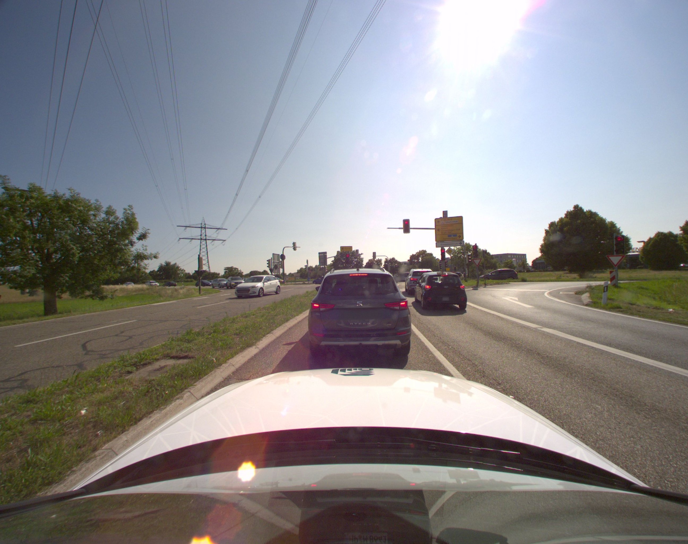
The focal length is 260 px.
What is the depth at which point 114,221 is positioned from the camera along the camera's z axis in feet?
41.7

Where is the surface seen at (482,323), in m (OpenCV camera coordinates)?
(3.75, 1.48, 7.22)

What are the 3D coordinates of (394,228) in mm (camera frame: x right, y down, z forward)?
(4550, -4161, 25586)

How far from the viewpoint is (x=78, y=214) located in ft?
36.9

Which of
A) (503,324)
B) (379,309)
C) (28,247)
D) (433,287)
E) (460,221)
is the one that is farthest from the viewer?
(460,221)

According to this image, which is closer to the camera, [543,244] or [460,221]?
[460,221]

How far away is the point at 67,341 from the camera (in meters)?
5.99

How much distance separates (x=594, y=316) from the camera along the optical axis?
323 inches

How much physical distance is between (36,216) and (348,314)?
14229 mm

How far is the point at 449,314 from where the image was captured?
28.8 feet

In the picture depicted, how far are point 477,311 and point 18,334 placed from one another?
13858mm

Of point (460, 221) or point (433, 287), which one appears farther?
point (460, 221)

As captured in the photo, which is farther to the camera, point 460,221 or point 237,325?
point 460,221

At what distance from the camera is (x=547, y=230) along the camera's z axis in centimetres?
4045

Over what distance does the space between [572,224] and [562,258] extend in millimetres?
5101

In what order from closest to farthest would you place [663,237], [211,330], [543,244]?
[211,330] < [543,244] < [663,237]

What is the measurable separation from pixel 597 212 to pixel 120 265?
53075 mm

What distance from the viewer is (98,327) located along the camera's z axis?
7675 mm

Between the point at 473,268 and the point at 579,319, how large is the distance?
216ft

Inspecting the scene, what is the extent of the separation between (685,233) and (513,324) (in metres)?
47.5

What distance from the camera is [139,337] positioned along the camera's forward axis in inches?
246

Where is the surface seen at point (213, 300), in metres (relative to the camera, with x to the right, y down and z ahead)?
(-8.35, 1.81, 15.90)

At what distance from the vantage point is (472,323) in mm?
7309
